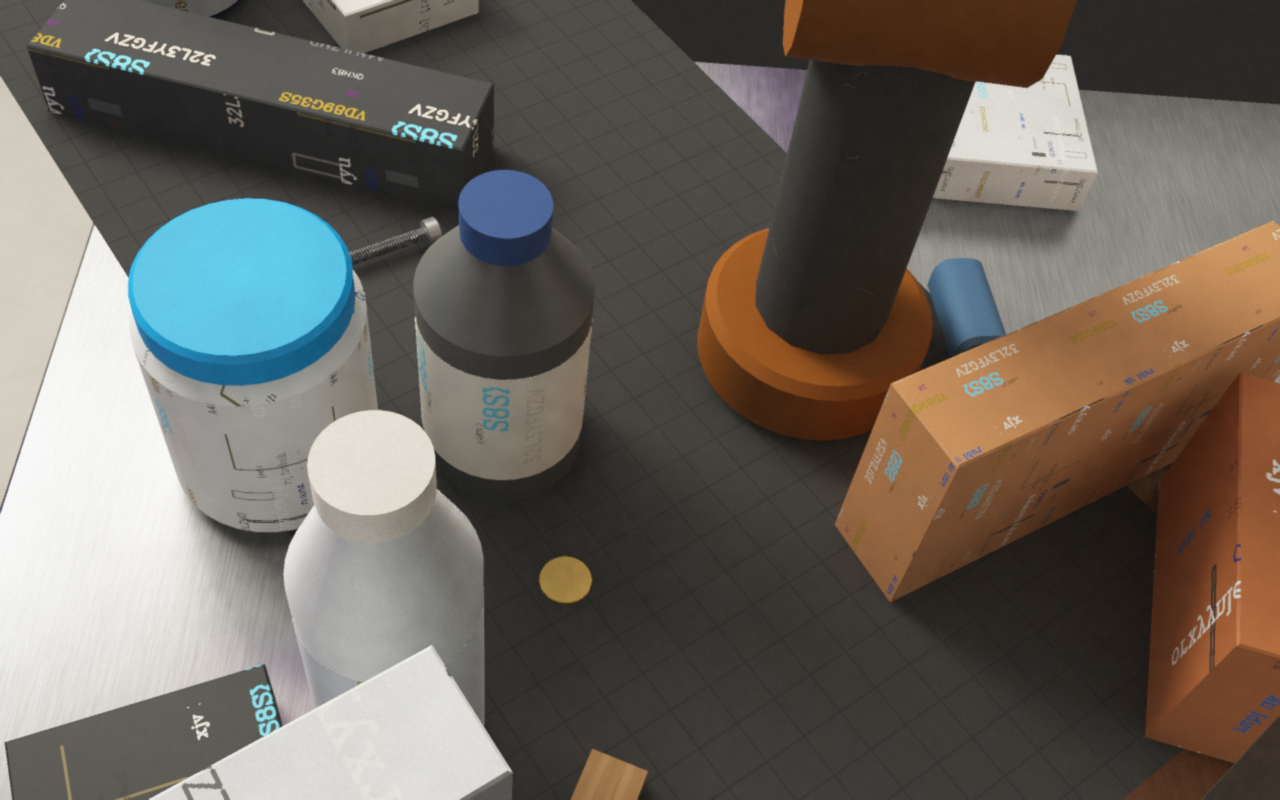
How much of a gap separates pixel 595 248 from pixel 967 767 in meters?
0.267

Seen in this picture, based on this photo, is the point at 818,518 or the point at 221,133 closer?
the point at 818,518

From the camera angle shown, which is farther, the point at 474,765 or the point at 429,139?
the point at 429,139

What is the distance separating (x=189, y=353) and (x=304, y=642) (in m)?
0.107

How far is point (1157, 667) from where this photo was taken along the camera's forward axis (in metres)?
0.493

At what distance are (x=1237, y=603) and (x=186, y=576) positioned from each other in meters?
0.358

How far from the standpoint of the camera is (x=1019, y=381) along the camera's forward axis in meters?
0.457

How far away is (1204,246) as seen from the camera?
25.02 inches

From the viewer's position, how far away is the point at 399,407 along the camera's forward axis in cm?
54.1

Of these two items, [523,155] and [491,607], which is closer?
[491,607]

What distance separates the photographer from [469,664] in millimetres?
388

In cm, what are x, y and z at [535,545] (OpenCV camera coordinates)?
(-3.9, 5.4, 51.0)

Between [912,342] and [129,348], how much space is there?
31.2 cm

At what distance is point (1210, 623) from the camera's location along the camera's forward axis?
45.3 centimetres

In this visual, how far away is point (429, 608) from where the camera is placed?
350 mm

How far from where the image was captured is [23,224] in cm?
149.3

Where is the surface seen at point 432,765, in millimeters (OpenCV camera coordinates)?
(-43, 75, 281)
